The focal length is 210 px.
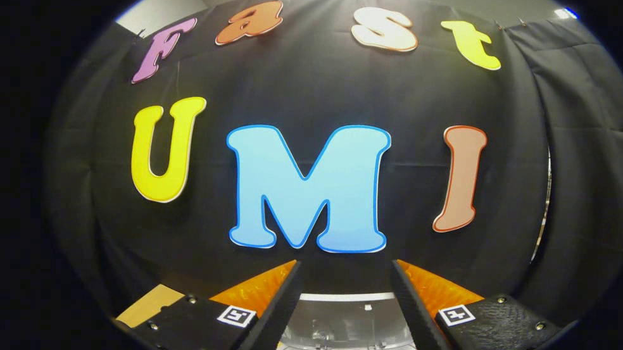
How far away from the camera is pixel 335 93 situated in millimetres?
383

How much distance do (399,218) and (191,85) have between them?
628 mm

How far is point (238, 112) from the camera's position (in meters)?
0.403

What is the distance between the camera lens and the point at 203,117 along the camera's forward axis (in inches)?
16.17

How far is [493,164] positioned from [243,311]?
1.924 ft

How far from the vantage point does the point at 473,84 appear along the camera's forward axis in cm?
34.7

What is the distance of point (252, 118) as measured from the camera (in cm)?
39.9

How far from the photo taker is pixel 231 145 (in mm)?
401

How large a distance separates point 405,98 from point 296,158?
271 mm

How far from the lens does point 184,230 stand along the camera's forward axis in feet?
1.416

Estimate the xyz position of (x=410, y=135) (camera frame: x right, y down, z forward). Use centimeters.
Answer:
(20.0, -9.5, 37.0)

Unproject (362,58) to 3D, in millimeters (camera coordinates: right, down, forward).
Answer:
(102, -302, 377)

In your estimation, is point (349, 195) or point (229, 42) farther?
point (229, 42)

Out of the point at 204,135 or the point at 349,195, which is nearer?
the point at 349,195

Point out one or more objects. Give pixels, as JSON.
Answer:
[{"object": "raised lid", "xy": [345, 325]}]

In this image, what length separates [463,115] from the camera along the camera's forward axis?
357mm

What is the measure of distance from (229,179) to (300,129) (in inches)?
7.49
